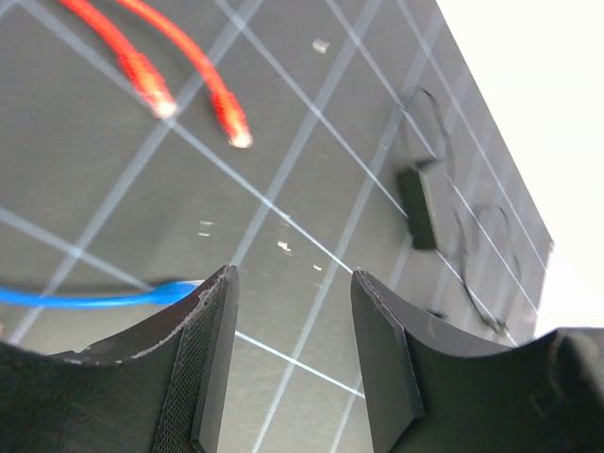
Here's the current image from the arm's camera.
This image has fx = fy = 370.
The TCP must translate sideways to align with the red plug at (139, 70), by 10.2 cm to the left.
